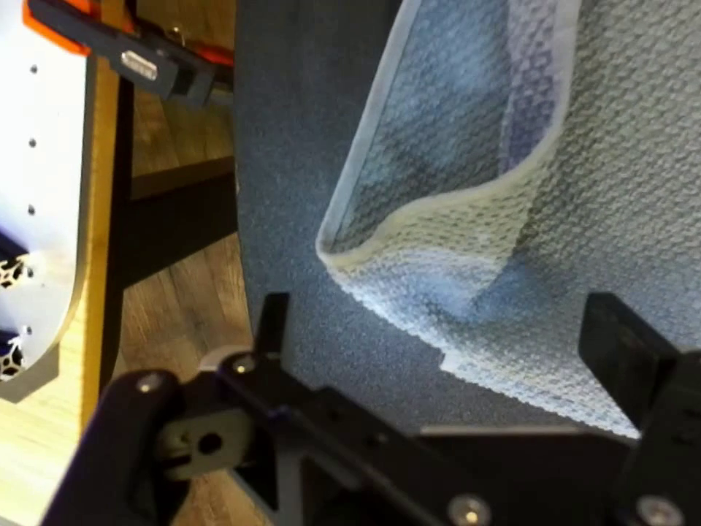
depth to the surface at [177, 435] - 10.7 cm
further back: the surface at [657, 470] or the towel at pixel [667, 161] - the towel at pixel [667, 161]
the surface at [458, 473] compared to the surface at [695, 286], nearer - the surface at [458, 473]
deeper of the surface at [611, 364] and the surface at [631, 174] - the surface at [631, 174]
